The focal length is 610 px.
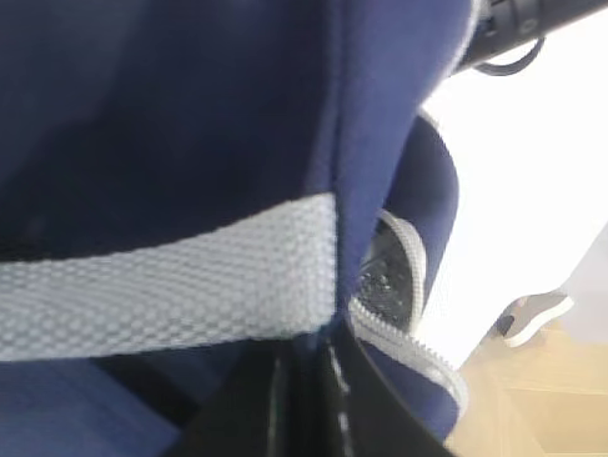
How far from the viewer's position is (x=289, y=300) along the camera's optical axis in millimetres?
98

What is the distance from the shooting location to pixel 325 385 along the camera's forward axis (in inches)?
3.62

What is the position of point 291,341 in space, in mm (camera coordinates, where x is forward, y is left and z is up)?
(102, 2, -19)

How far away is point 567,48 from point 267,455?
0.52 meters

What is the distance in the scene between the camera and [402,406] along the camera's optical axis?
3.38 inches

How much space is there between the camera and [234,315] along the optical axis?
99mm

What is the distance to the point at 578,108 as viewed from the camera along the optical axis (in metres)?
0.50

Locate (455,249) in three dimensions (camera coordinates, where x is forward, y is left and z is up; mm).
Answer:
(410, -100, -13)

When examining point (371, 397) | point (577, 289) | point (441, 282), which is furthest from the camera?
point (577, 289)

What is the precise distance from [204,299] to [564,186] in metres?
0.44

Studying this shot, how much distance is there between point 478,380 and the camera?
1465mm

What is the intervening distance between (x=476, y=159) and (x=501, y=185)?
28mm

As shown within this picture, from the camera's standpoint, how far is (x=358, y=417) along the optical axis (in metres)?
0.08

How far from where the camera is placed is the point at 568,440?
1.60m

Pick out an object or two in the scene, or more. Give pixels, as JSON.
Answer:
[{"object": "grey webbing handle", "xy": [116, 286]}]

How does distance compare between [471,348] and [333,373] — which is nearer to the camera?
[333,373]

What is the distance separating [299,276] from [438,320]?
1.020 ft

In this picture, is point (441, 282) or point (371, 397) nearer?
point (371, 397)
